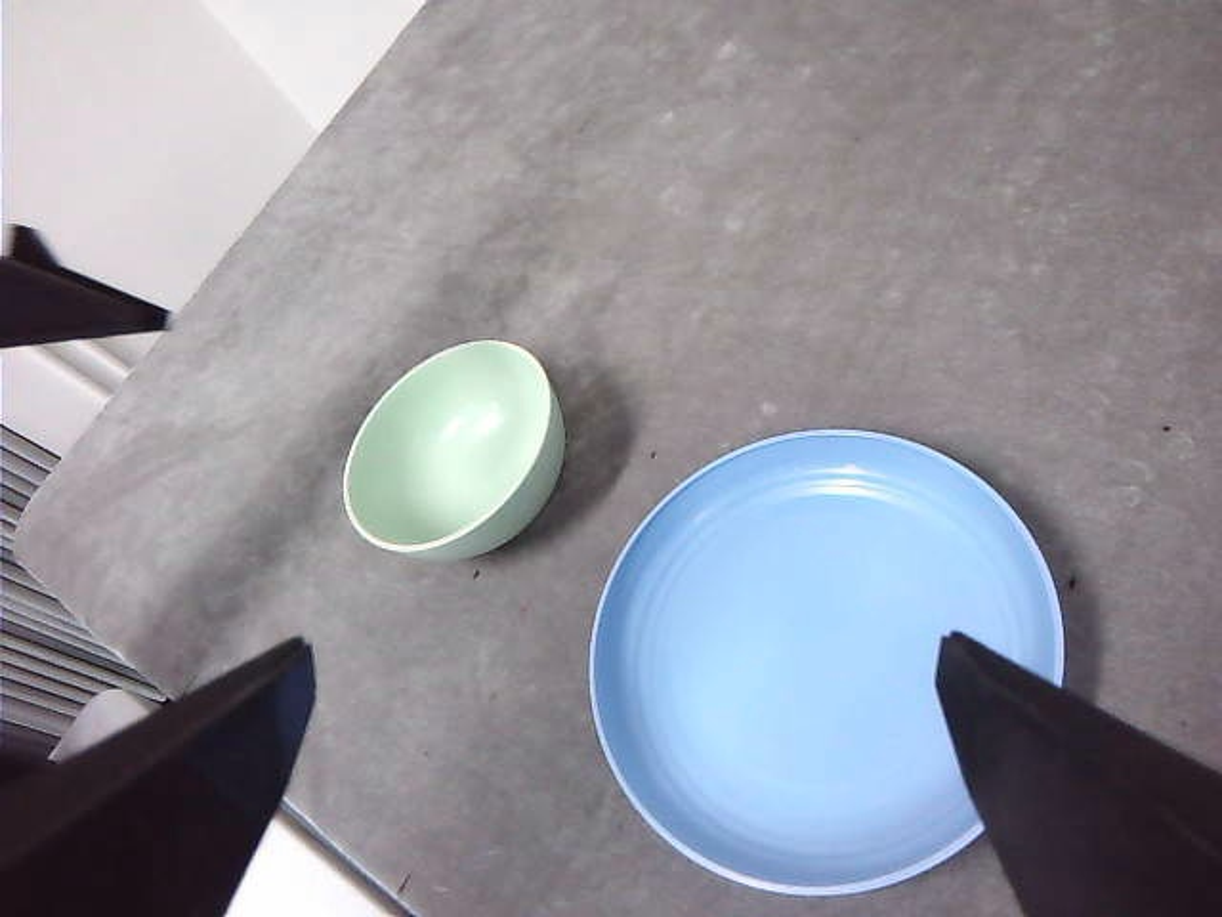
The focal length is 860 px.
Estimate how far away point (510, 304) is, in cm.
60.0
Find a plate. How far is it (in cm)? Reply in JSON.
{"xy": [829, 661], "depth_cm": 37.4}
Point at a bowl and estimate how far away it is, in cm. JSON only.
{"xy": [455, 449], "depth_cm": 54.6}
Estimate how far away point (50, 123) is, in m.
1.124
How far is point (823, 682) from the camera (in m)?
0.371
